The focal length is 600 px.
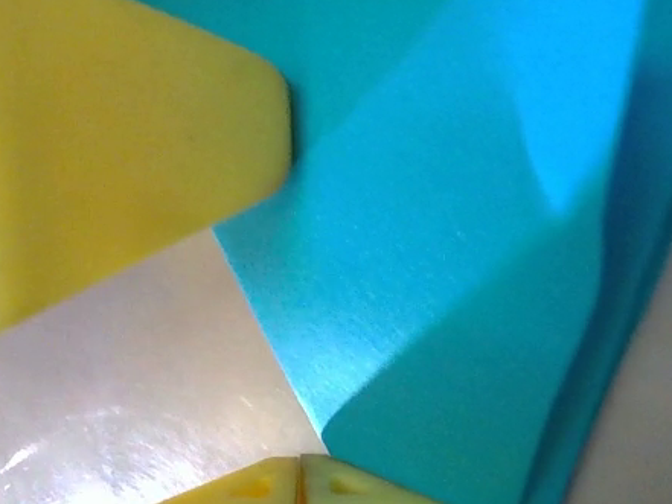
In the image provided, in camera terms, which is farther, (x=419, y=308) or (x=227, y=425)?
(x=227, y=425)

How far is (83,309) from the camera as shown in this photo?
4.87 inches

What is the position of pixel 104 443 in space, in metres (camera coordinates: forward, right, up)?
(0.133, -0.054, -0.044)

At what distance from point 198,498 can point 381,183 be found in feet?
0.15

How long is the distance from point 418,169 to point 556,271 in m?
0.02

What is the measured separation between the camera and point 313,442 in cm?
9.1

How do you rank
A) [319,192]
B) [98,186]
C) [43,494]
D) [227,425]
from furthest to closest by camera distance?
1. [43,494]
2. [227,425]
3. [319,192]
4. [98,186]

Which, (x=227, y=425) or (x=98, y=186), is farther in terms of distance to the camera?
(x=227, y=425)

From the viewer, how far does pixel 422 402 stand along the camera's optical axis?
76mm

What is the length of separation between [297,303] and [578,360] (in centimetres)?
3.8

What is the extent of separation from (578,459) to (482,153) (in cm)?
3.5

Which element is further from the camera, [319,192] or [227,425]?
[227,425]

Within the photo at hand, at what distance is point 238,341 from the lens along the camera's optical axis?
0.313 ft

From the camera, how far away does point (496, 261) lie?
6.6 cm

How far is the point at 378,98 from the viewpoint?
6.9 cm

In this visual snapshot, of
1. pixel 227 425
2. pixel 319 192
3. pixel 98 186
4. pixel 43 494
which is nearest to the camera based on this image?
pixel 98 186

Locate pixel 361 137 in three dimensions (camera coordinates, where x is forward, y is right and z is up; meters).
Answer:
(0.072, 0.003, 0.013)

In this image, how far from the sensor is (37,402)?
151mm

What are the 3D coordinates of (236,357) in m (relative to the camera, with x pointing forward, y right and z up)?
(0.097, -0.016, -0.017)

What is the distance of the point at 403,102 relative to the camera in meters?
0.07

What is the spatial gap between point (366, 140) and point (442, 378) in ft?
0.10

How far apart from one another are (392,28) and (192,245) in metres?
0.05

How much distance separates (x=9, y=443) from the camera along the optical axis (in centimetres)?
17.2
